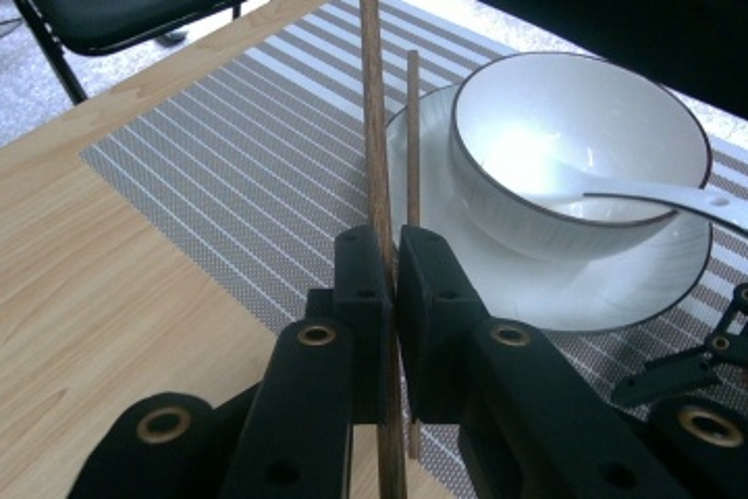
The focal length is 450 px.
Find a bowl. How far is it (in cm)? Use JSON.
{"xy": [551, 109], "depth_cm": 24.4}
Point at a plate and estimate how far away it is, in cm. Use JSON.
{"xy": [599, 296], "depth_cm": 22.7}
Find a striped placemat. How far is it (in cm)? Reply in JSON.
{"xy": [235, 163], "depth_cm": 29.7}
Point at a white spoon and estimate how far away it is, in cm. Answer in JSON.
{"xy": [547, 181], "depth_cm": 24.0}
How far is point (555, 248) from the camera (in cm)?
19.5
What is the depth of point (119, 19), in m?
0.718
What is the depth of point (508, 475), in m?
0.063
